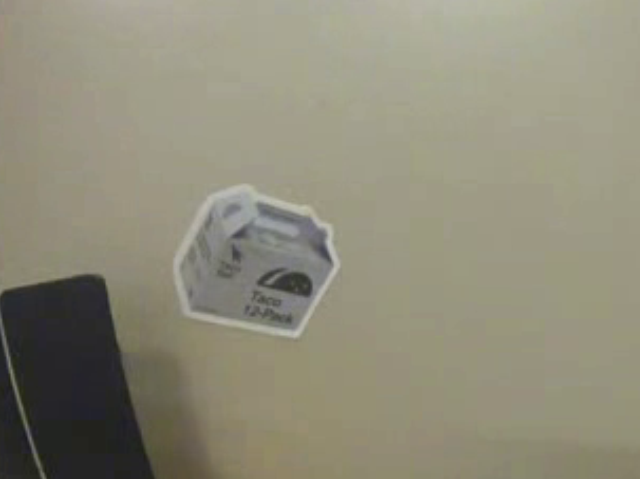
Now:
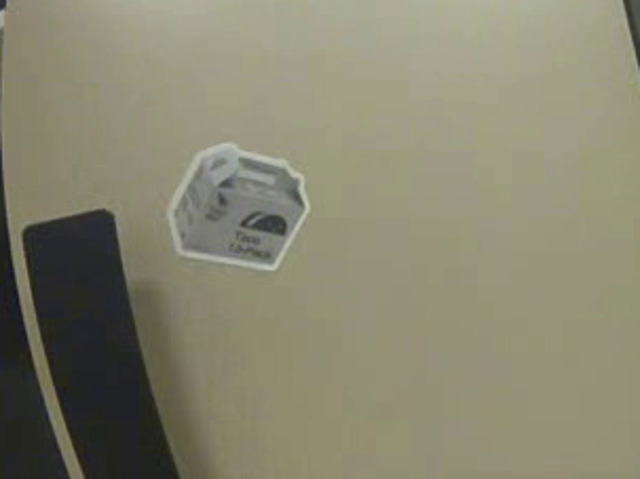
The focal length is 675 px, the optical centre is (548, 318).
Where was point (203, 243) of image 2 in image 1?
[225, 296]
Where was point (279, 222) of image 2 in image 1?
[303, 276]
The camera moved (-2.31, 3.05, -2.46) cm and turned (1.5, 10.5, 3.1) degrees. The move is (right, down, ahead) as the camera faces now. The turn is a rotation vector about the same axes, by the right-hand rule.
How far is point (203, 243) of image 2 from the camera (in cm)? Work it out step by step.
Same point in image 1: (225, 296)
Lens distortion: too large to triangulate
Depth ≈ 19.6 cm
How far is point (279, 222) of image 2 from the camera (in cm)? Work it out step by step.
Same point in image 1: (303, 276)
Lens distortion: too large to triangulate
Depth ≈ 20.5 cm
